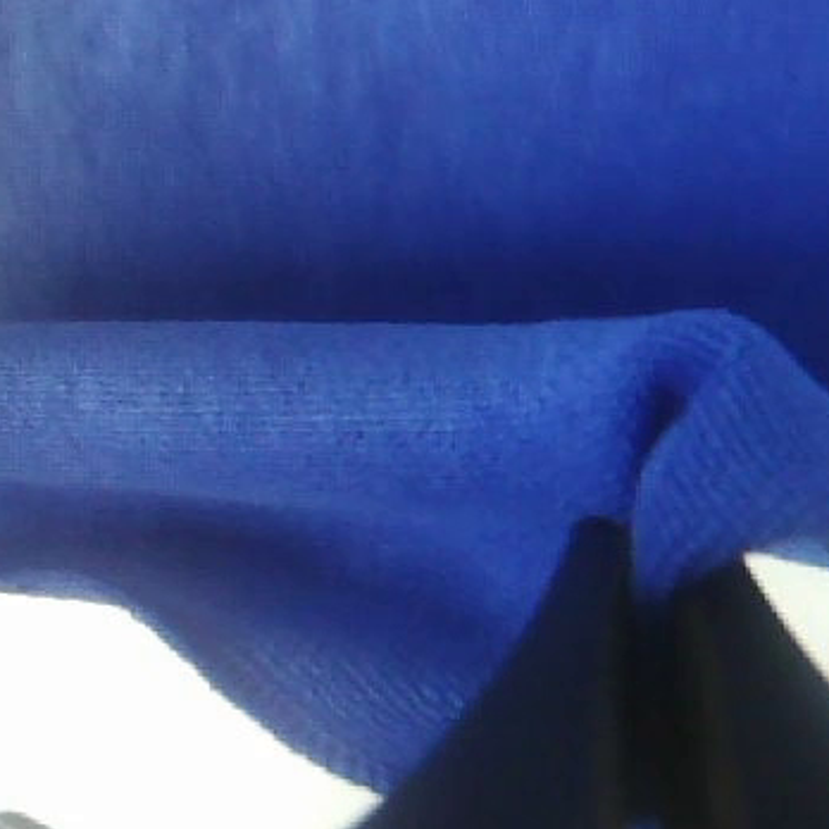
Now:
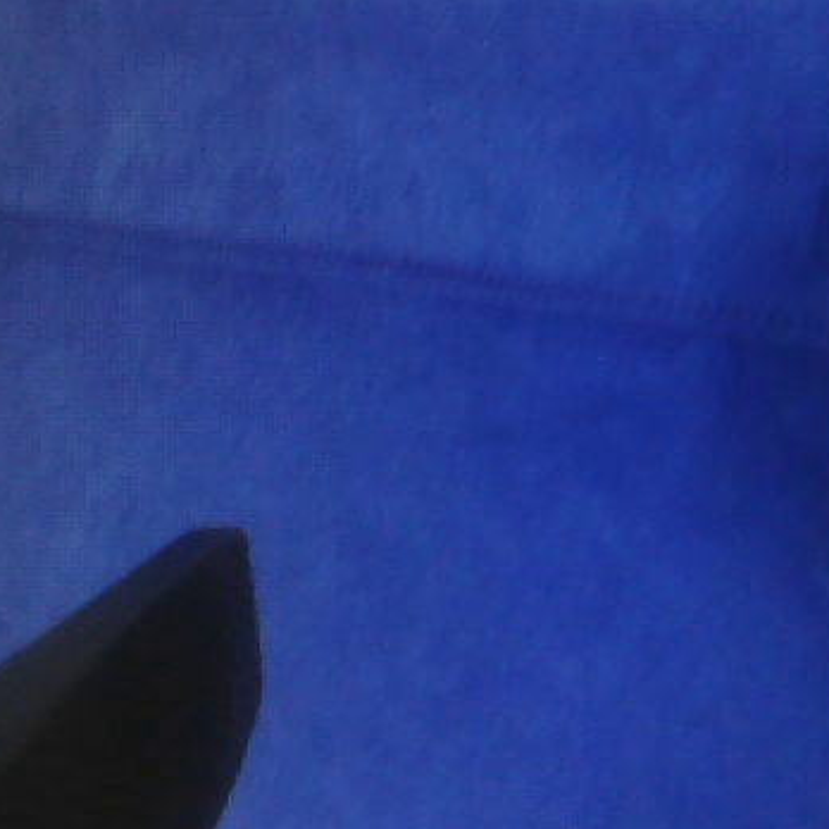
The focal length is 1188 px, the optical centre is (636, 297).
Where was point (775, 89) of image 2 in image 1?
out of view
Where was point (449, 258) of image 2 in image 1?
out of view
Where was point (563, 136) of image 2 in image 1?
out of view
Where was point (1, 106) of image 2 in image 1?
out of view
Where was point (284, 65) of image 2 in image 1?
out of view
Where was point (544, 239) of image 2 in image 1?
out of view
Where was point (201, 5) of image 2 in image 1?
out of view
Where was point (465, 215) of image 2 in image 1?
out of view
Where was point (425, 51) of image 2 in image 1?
out of view
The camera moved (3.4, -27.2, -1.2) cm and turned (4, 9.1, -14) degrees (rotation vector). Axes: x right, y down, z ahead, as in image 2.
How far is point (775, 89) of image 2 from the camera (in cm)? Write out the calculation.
In image 1: out of view, so can't triangulate
Depth by eye: about 18.3 cm
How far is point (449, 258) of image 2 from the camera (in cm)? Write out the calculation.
In image 1: out of view, so can't triangulate
Depth by eye: about 20.6 cm
